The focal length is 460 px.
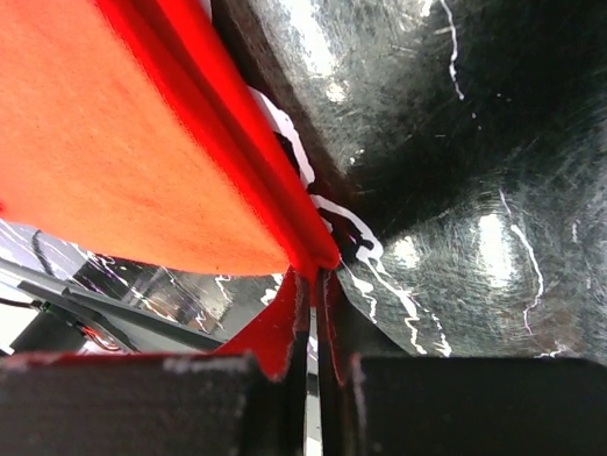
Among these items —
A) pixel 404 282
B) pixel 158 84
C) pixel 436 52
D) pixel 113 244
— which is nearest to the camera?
pixel 436 52

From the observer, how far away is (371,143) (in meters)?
0.098

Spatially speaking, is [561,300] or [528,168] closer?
[528,168]

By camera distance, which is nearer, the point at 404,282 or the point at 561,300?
the point at 561,300

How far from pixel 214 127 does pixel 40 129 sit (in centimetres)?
8.7

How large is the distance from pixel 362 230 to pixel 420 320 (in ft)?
0.143

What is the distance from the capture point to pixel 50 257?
38.3cm

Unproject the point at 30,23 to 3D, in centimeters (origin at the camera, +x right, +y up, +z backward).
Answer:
(-6.6, 5.0, -11.1)

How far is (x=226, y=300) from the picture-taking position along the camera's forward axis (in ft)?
0.764

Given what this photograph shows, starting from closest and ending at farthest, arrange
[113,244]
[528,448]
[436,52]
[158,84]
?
[528,448] → [436,52] → [158,84] → [113,244]

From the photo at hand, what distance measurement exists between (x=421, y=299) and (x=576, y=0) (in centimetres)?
9.5

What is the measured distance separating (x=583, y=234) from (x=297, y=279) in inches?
2.79

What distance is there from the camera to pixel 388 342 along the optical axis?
0.281 feet

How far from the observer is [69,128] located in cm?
14.6

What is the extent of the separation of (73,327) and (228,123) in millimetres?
499

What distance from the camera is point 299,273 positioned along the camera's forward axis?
5.26 inches

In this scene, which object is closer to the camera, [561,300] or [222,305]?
[561,300]

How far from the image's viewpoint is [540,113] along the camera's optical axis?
7.3 cm

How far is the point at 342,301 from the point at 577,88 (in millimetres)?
65

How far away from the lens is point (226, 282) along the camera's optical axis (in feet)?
0.692

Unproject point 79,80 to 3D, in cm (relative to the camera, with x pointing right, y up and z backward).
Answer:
(-5.9, 3.9, -12.0)

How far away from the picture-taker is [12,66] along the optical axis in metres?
0.133

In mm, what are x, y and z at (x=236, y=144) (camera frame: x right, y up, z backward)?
(-17, 21, -113)
